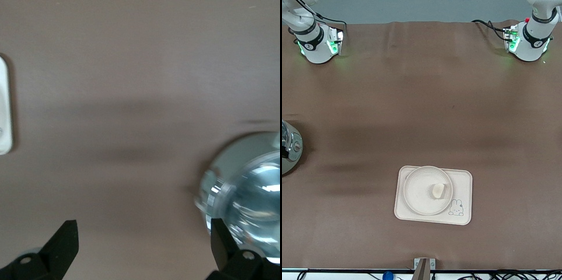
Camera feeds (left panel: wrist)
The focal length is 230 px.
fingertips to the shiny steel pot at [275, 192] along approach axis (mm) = 242
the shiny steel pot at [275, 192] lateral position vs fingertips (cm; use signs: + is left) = -22.6
